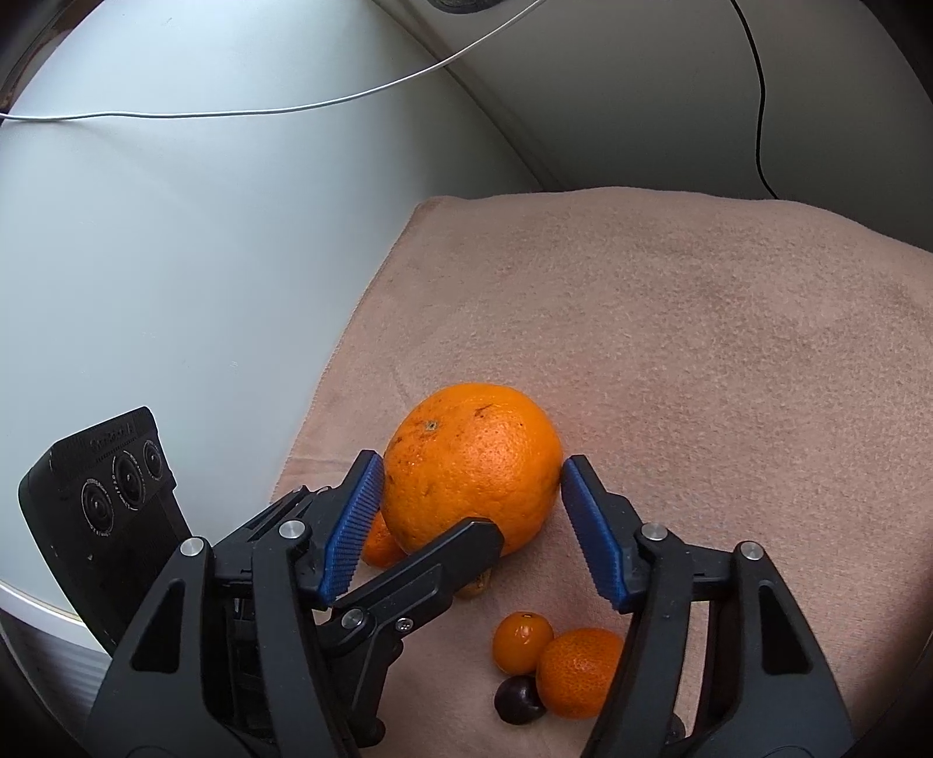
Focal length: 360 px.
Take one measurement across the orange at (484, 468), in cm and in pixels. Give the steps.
Physical size ~ 5.7 cm
Endpoints: (385, 467), (559, 469)
Apparent size = sqrt((559 - 385)**2 + (469 - 467)**2) = 174 px
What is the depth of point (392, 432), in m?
0.200
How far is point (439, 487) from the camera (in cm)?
10.0
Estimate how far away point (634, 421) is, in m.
0.122
